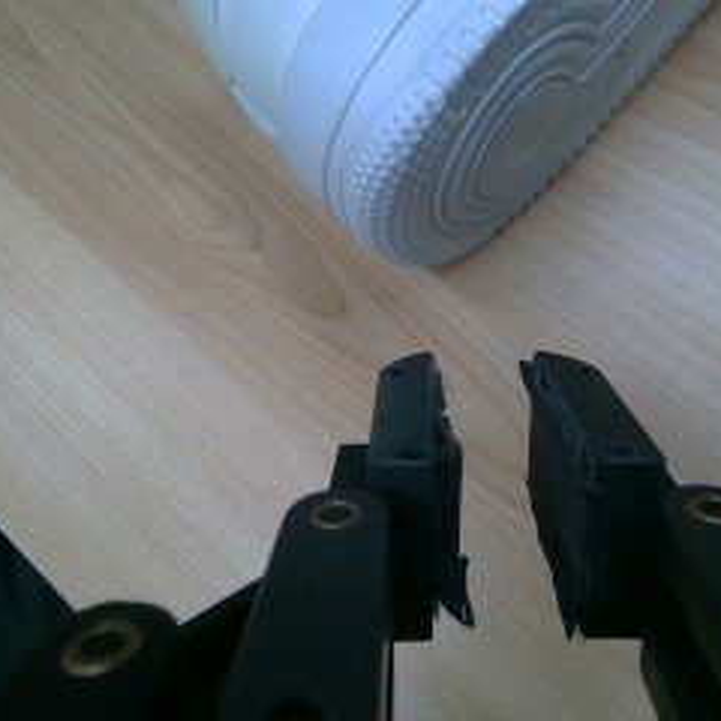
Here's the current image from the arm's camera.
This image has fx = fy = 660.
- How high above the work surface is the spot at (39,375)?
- Its height is 0 millimeters.
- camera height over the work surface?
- The camera is at 187 millimeters.
